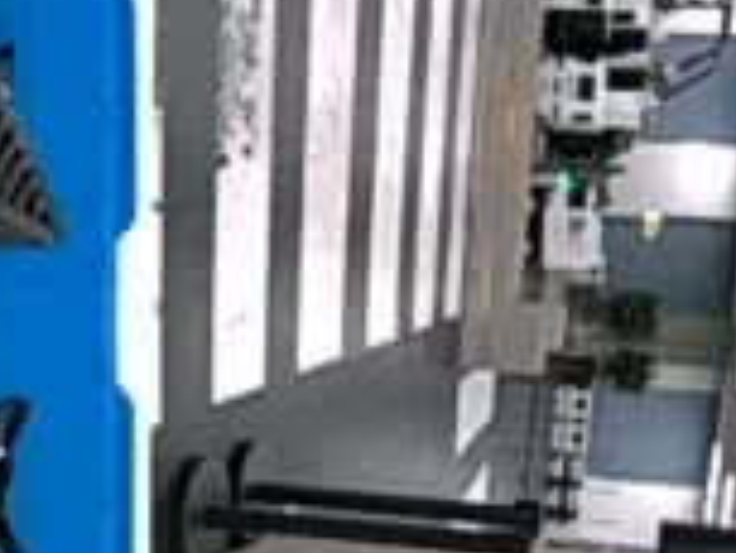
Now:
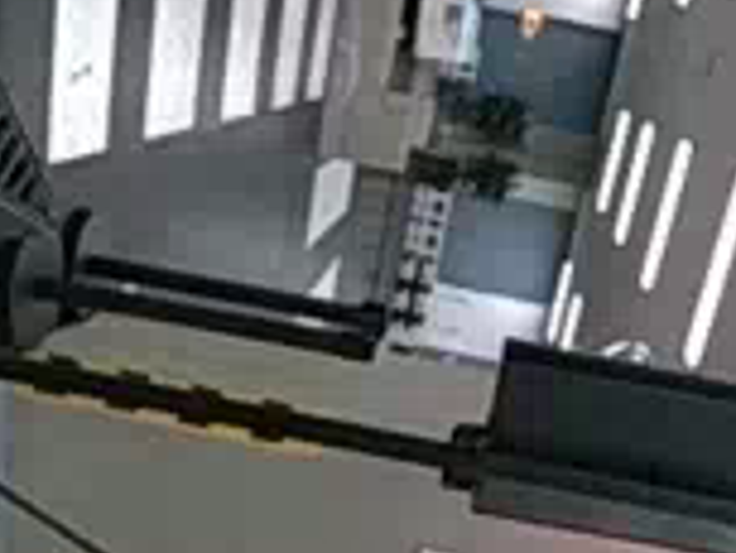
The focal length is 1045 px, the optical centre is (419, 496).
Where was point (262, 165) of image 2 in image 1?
[407, 385]
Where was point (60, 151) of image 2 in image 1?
[222, 391]
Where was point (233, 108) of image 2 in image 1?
[376, 335]
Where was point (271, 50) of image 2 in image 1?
[408, 279]
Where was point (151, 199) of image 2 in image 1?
[306, 426]
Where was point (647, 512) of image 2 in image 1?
out of view
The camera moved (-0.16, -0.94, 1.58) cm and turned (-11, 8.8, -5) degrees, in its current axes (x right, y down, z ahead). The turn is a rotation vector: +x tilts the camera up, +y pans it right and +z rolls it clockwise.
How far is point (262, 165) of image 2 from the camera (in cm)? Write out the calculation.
Same point in image 1: (407, 385)
Lens distortion: small
With the camera's turn undone = (407, 385) rotated by (11, -8.8, 5) degrees = (260, 164)
Shift in x = 260 − 262 = -2 px, too small to triangulate
Estimated depth ≈ 506.7 cm
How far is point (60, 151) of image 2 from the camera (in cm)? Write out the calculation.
Same point in image 1: (222, 391)
Lens distortion: small
With the camera's turn undone = (222, 391) rotated by (11, -8.8, 5) degrees = (57, 146)
Shift in y = 146 − 151 = -5 px, too small to triangulate
Estimated depth ≈ 262.3 cm
